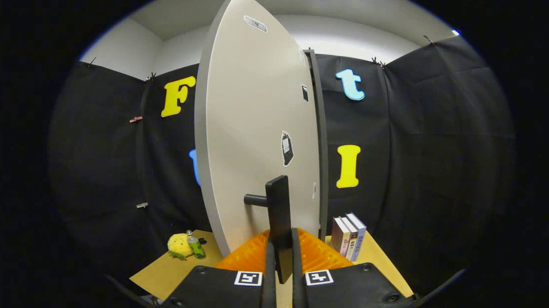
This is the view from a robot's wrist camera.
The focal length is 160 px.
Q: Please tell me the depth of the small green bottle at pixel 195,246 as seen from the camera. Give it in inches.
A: 23.5
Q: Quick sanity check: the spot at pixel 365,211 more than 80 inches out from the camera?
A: Nope
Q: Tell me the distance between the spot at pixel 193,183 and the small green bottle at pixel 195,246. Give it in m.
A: 0.442
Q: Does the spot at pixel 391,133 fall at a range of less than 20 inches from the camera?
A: Nope
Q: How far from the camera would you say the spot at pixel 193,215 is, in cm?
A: 89.9
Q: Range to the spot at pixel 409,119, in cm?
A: 73.9
